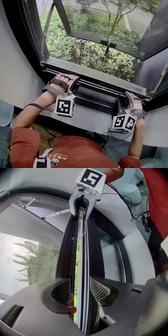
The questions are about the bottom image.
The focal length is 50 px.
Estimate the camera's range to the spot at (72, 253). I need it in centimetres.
I'd say 11.0 cm.
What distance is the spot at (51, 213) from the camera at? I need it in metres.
Close to 0.313 m.
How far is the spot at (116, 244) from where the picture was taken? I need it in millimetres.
About 665 mm from the camera.
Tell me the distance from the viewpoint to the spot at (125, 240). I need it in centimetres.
The depth is 57.7 cm.
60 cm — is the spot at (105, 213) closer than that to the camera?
yes
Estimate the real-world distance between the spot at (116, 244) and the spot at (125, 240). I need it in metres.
I'd say 0.144 m.
